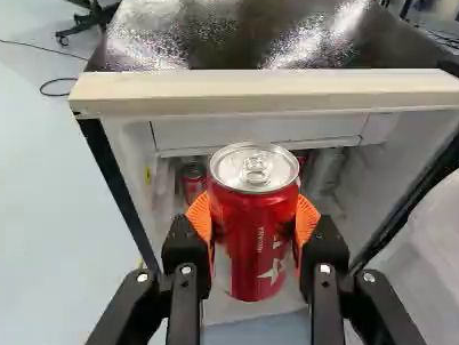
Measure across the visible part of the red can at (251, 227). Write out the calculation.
Actual span ≈ 11.8 cm
Edges: (248, 301), (255, 143)
Span in the image = √((255 − 248)² + (301 − 143)²) = 158 px
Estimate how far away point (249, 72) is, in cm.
29.5
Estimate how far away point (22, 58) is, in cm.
181.2
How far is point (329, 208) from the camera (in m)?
0.675
